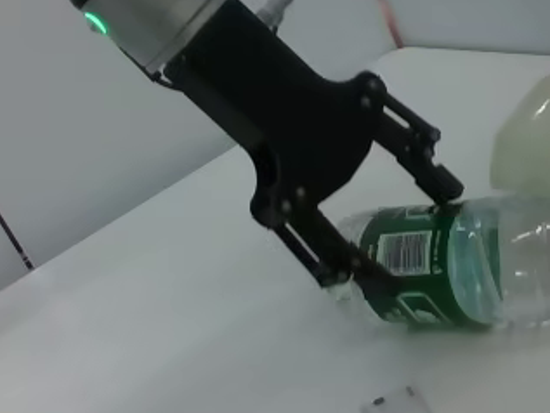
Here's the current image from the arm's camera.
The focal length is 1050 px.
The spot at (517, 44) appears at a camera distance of 0.841 metres.
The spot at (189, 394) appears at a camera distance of 0.590 metres.
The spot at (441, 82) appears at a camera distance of 0.863 metres.
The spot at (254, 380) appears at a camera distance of 0.573 metres.
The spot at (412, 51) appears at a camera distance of 0.978 metres.
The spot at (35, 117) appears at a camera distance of 0.900 metres.
